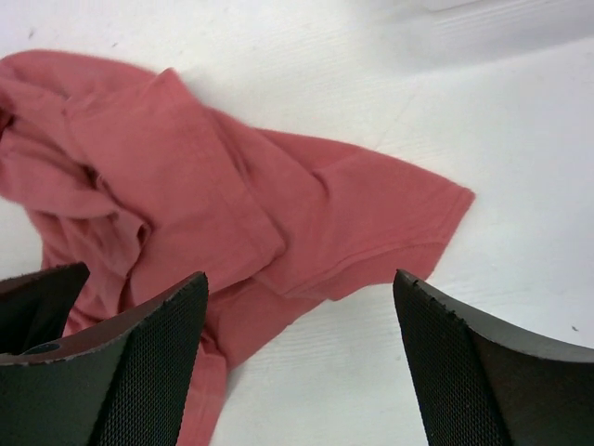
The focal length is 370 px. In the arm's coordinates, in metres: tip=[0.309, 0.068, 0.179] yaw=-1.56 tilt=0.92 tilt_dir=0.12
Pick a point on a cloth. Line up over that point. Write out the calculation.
Cloth: pixel (143, 185)
Spot straight below the gripper: (326, 258)
Gap right in the picture ≈ -0.134 m
Gap up in the picture ≈ 0.054 m
Picture right, in the arm's axes = (cos(yaw), sin(yaw)) = (cos(-1.56), sin(-1.56)) = (0.011, -1.000)
Picture up, in the arm's axes = (-sin(yaw), cos(yaw)) = (1.000, 0.011)
Move = gap right × picture right + gap up × picture up = -0.134 × (0.011, -1.000) + 0.054 × (1.000, 0.011) = (0.053, 0.135) m
Goal = tip + move = (0.309, 0.068) + (0.053, 0.135) = (0.362, 0.203) m
Distance to move = √(0.053² + 0.135²) = 0.145 m
Lined up already (within 0.02 m)? 0.145 ≥ 0.02, so no
